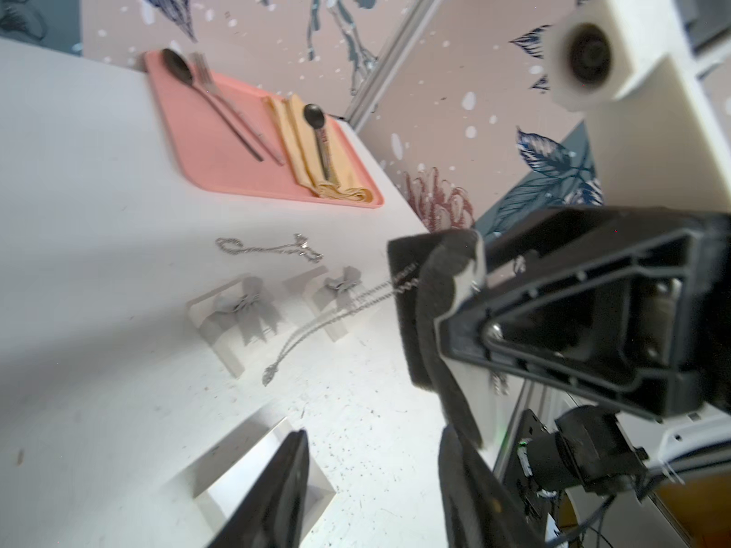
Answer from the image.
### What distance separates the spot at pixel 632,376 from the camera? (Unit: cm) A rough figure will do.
10 centimeters.

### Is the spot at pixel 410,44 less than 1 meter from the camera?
Yes.

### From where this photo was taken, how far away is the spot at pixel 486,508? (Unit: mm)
65 millimeters.

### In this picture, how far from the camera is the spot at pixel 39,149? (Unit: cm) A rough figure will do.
30 centimeters.

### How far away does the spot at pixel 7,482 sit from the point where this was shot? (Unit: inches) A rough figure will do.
7 inches.

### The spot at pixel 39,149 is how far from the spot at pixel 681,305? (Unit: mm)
476 millimeters.

